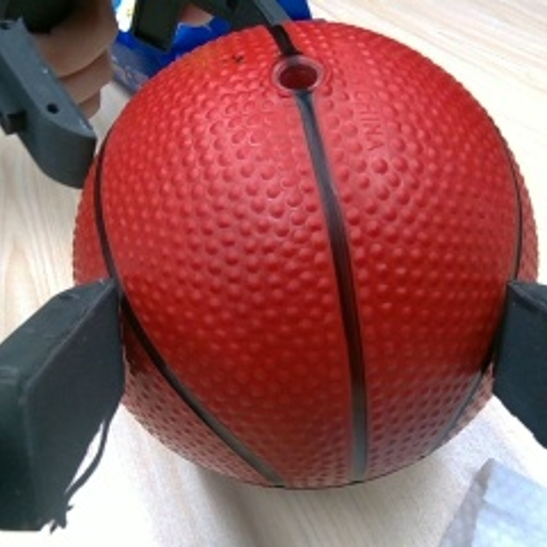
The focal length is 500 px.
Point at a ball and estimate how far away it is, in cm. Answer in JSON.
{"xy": [306, 229], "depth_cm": 7.9}
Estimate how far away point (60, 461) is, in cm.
6.9
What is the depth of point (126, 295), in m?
0.091
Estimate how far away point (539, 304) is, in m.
0.081
